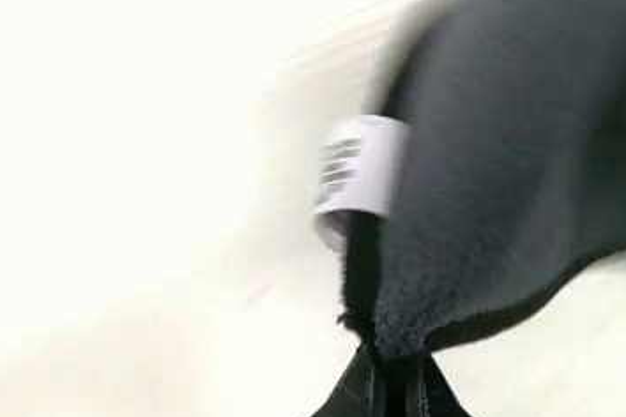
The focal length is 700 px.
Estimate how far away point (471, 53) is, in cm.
17.9
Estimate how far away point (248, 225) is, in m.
0.236
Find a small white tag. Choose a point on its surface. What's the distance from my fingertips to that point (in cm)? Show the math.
Where the fingertips would meet: pixel (396, 365), depth ≈ 14.9 cm
Small white tag: pixel (366, 145), depth ≈ 14.5 cm
Ahead = object depth − fingertip depth = 14.5 − 14.9 = -0.4 cm
Right of the fingertips ≈ -0.6 cm
Down from the fingertips ≈ -4.6 cm
Total distance = √(ahead² + right² + down²) = √((-0.4)² + (-0.6)² + (-4.6)²) = 4.7 cm
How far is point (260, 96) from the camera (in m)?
0.220
